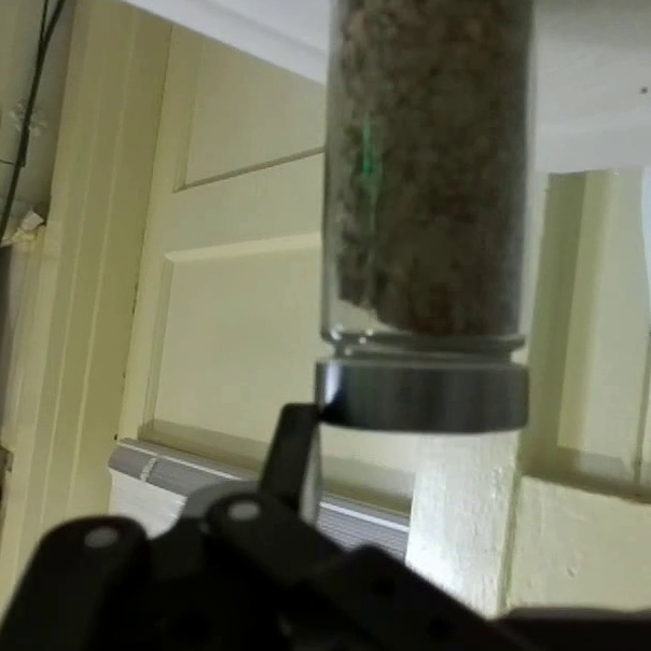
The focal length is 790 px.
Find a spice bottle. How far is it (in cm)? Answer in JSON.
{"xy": [427, 128], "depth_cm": 15.0}
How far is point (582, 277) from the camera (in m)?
0.449
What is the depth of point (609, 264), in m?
0.435
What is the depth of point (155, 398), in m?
1.181
